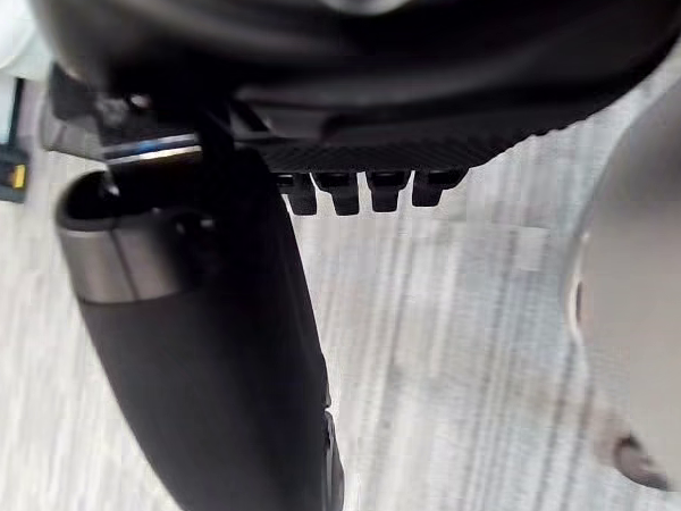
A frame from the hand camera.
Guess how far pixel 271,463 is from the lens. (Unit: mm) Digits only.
60

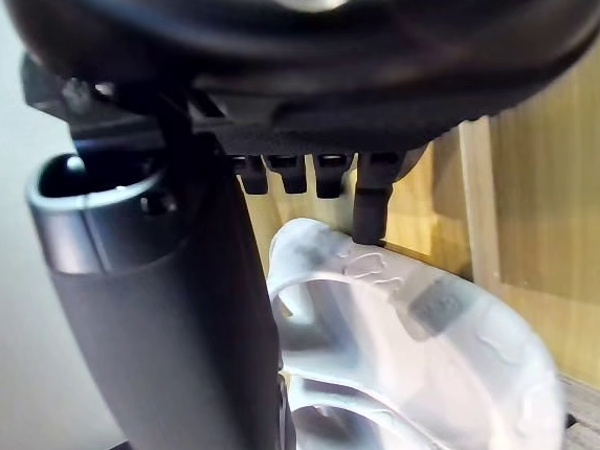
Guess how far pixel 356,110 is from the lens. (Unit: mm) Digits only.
54

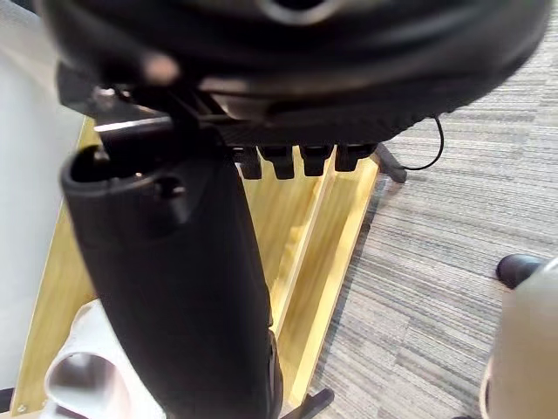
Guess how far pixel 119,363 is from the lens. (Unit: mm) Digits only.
277

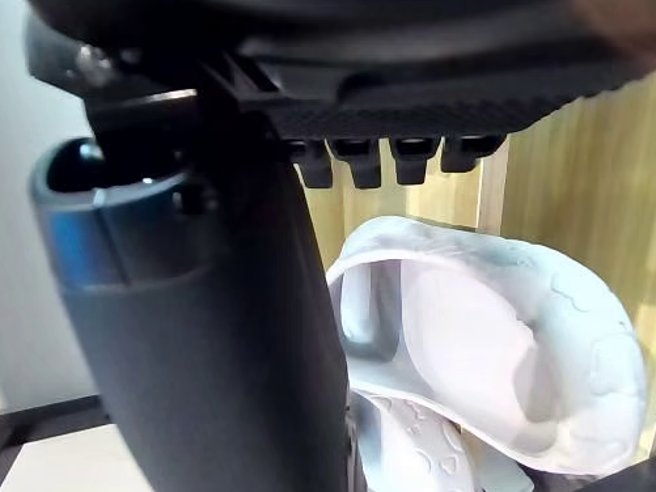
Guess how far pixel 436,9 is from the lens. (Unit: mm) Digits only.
47

